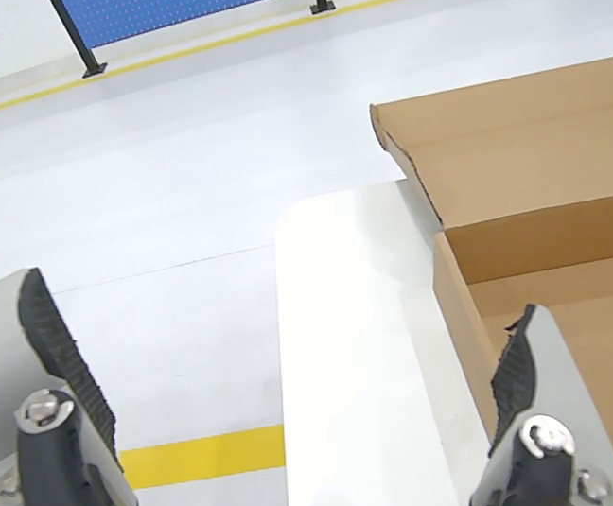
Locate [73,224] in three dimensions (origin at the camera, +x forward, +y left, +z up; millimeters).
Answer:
(1775, 932, 115)

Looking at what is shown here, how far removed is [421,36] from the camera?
2.321m

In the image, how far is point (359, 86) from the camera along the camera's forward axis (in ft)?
6.876

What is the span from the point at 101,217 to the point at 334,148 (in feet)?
3.150

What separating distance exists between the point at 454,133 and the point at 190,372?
3.131 ft

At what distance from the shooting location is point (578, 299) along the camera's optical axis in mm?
357

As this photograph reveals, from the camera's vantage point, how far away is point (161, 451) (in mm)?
1054

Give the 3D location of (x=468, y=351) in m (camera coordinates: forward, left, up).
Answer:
(0.301, -0.108, -0.065)

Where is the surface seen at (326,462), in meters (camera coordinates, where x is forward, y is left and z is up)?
(0.302, -0.014, -0.144)

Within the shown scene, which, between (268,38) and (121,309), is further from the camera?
(268,38)

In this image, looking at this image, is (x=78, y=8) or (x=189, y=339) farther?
(x=78, y=8)

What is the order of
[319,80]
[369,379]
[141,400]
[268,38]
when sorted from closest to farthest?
1. [369,379]
2. [141,400]
3. [319,80]
4. [268,38]

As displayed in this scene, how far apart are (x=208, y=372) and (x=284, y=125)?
3.930 ft

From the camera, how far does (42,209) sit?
189.4cm

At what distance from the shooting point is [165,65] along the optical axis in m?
2.727

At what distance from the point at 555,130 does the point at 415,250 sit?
0.634 feet

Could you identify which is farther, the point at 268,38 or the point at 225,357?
the point at 268,38

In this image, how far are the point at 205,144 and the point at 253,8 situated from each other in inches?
52.62

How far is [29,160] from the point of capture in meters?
2.226

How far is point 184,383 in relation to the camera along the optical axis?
3.873 ft

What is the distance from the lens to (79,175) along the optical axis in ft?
6.672

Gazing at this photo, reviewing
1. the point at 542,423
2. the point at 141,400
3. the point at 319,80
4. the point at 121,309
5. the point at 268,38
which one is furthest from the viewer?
the point at 268,38

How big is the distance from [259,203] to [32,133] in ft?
5.346
